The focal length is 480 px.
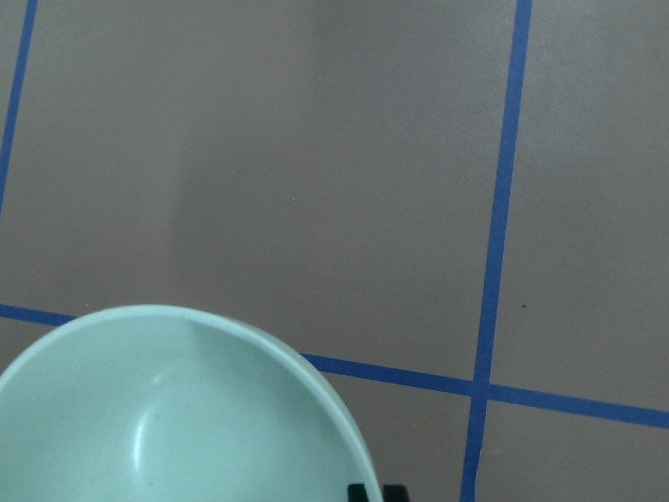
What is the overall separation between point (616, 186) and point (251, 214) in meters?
0.246

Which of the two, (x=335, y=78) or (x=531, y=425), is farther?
(x=335, y=78)

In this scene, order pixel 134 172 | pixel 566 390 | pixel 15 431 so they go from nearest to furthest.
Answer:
1. pixel 15 431
2. pixel 566 390
3. pixel 134 172

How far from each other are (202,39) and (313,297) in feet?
0.718

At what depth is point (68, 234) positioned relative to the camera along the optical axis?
38.4cm

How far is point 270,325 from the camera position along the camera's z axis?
0.345m

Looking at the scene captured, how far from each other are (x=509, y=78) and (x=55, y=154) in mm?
354

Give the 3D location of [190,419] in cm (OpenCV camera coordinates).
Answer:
(-5.8, 6.9, 19.4)

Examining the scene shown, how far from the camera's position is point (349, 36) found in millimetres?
351

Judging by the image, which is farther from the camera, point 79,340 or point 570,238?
point 570,238

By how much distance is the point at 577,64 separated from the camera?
0.319 m

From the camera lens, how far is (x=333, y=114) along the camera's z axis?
0.349 meters

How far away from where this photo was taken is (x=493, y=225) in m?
0.321

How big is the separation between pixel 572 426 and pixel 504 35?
0.261m

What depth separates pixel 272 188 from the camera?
35.3 cm

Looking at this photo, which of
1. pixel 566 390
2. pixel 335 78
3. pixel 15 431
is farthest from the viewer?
pixel 335 78

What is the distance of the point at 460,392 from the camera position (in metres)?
0.316

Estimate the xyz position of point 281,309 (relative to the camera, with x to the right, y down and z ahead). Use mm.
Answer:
(-38, 43, 344)

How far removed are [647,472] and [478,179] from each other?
20.7 centimetres

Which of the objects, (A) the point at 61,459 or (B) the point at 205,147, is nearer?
(A) the point at 61,459

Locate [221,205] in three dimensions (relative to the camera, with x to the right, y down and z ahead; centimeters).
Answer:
(-8.5, -3.3, 36.0)

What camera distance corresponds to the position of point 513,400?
0.309m

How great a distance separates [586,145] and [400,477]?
9.80 inches
